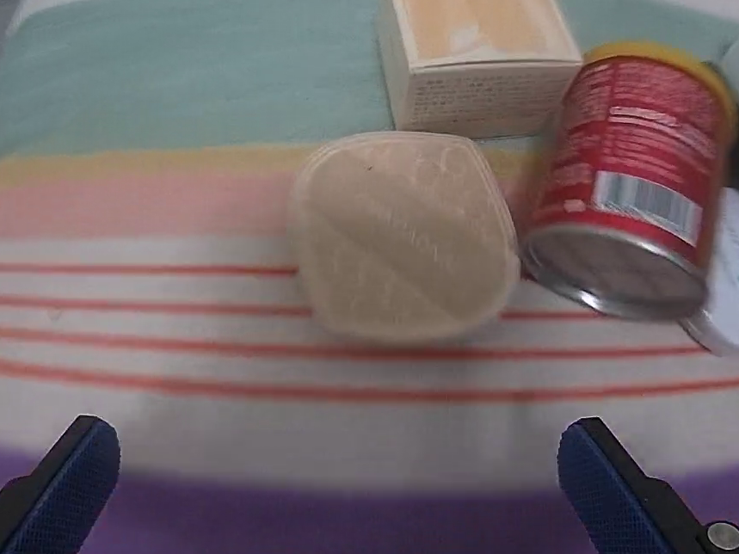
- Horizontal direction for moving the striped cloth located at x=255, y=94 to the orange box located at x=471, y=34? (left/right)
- Right
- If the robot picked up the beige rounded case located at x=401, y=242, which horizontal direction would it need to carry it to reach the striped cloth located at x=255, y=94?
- Left
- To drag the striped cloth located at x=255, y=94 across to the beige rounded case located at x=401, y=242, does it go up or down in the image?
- Down
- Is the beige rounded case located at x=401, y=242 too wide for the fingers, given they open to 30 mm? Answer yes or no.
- Yes
